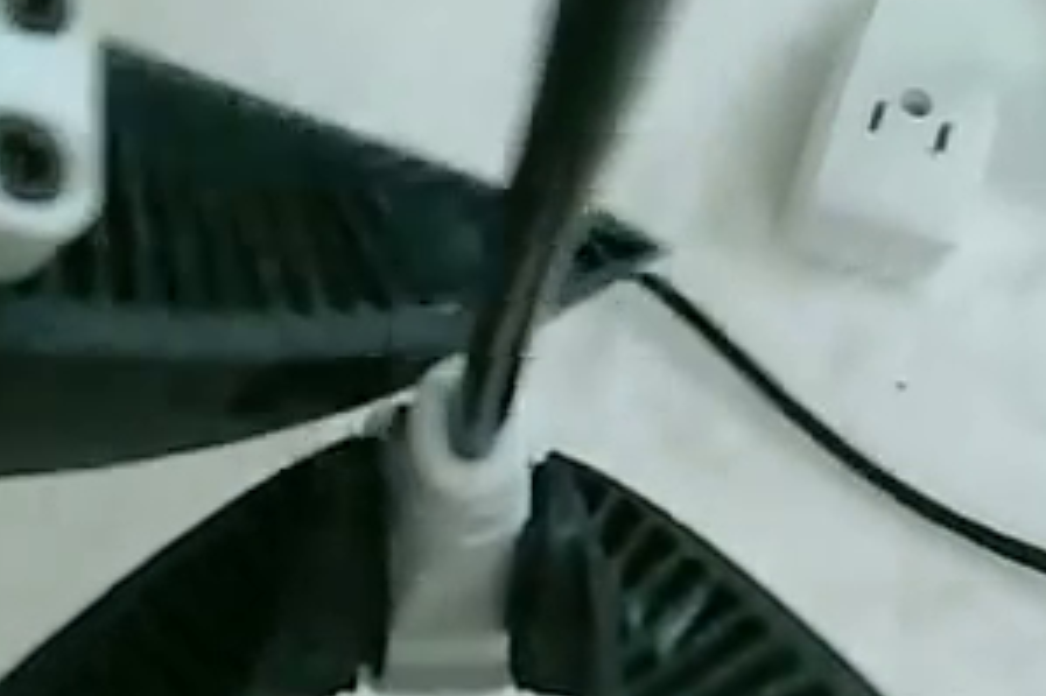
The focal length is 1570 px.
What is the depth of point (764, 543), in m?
0.26
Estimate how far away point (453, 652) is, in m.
0.13
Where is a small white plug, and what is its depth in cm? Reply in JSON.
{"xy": [453, 610], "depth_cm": 12.9}
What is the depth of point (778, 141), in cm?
29.8
